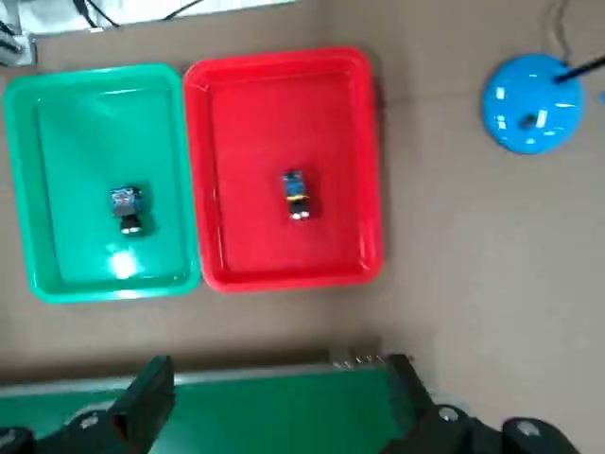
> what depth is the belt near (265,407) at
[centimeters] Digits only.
50.8
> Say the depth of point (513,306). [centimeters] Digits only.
55.4
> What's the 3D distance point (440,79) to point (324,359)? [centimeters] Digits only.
45.4
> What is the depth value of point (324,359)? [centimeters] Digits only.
56.9
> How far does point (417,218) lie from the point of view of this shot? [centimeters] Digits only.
54.8
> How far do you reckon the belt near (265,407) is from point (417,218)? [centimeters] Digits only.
34.9
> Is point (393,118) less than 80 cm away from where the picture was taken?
Yes
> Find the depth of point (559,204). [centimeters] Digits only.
54.0
